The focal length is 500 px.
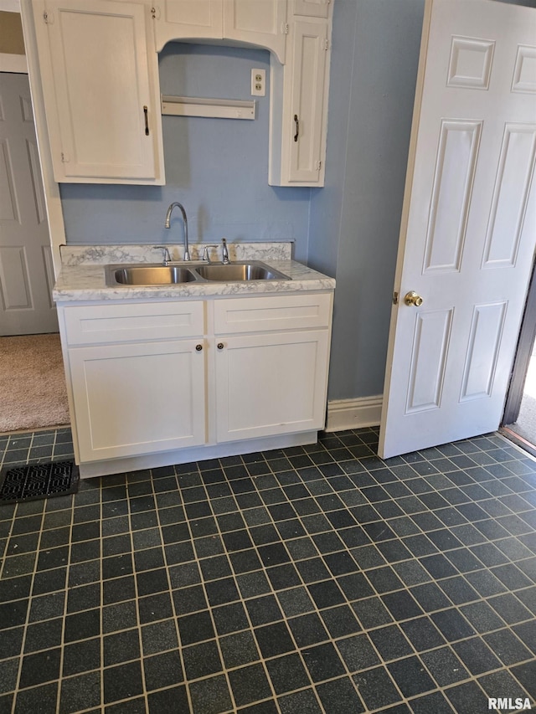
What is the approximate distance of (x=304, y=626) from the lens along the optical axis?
5.28 ft

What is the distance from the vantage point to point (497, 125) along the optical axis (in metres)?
2.21

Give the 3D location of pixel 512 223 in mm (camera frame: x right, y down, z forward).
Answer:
(1197, -651, 2422)

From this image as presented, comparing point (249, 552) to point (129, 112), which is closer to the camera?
point (249, 552)

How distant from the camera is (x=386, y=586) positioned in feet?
5.82

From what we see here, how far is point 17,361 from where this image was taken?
11.7 ft

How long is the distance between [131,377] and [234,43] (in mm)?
1689

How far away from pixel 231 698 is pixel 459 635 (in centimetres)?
75

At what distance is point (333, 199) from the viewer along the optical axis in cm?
257

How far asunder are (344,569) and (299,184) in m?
1.90

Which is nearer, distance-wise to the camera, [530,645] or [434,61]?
[530,645]

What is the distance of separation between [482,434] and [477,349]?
1.81 feet

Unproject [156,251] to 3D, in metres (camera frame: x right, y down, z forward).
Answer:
(-0.60, -0.57, 2.67)

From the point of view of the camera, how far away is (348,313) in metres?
2.68

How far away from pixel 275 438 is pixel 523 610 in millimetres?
1324

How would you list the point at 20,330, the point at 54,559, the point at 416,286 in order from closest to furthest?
the point at 54,559 < the point at 416,286 < the point at 20,330

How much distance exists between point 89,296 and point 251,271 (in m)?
0.98

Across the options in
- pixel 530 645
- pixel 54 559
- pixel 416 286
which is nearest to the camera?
pixel 530 645

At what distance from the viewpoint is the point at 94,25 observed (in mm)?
2150

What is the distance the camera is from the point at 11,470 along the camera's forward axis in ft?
7.77

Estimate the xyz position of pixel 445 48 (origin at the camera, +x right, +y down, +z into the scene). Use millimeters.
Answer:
(722, -1250, 2010)

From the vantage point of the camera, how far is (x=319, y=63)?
2469 mm

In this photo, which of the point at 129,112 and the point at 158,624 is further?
the point at 129,112
